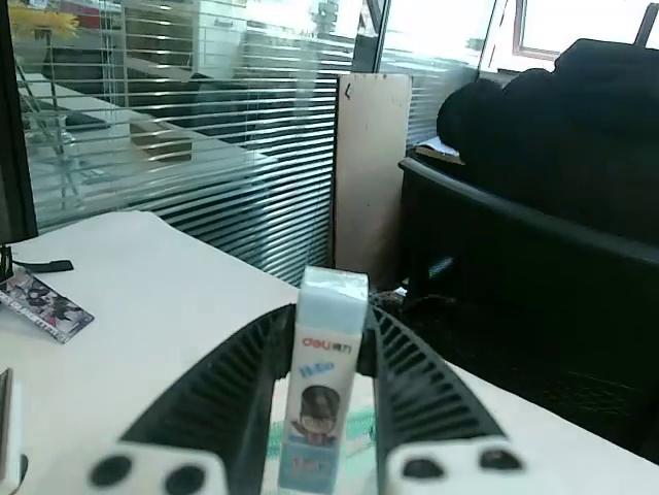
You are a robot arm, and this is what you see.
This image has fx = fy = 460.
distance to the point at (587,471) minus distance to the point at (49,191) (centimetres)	-31
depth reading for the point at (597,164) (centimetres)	70
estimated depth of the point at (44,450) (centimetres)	38
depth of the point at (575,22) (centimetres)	240
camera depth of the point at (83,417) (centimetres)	42
